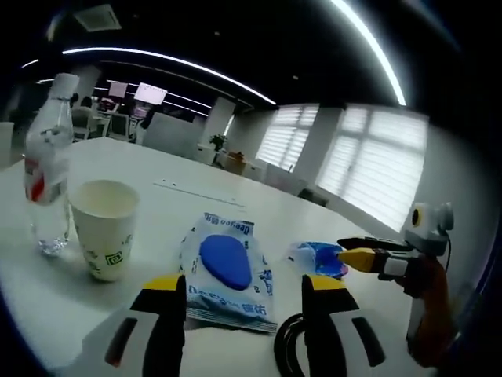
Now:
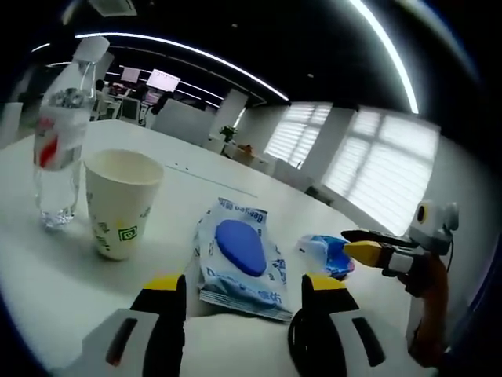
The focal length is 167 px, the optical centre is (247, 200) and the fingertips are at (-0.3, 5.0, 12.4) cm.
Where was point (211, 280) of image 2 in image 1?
[192, 298]
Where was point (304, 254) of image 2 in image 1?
[293, 263]
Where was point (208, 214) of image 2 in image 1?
[192, 231]
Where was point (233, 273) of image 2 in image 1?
[216, 289]
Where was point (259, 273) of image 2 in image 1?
[243, 287]
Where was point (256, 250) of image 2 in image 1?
[242, 263]
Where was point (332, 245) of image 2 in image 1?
[321, 251]
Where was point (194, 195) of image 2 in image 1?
[181, 212]
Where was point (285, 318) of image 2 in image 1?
[270, 329]
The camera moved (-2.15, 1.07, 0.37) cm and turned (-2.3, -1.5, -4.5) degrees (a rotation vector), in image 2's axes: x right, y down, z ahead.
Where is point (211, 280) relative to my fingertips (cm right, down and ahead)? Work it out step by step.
Match in image 1: (192, 298)
Lens distortion: too large to triangulate
Estimated depth ≈ 12.1 cm
Right of the camera ≈ -2.9 cm
Down from the camera ≈ 6.5 cm
From the fingertips = (right, down, depth) - fingertips = (-2.9, 6.5, 12.1) - (-0.3, 5.0, 12.4) = (-2.6, 1.5, -0.3) cm
Would closing now pinch that exact spot? maybe
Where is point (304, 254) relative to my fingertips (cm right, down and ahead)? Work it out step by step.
Match in image 1: (293, 263)
Lens distortion: too large to triangulate
Estimated depth ≈ 28.7 cm
Right of the camera ≈ 10.7 cm
Down from the camera ≈ 10.2 cm
From the fingertips = (right, down, depth) - fingertips = (10.7, 10.2, 28.7) - (-0.3, 5.0, 12.4) = (11.0, 5.2, 16.3) cm
Would closing now pinch that exact spot? no
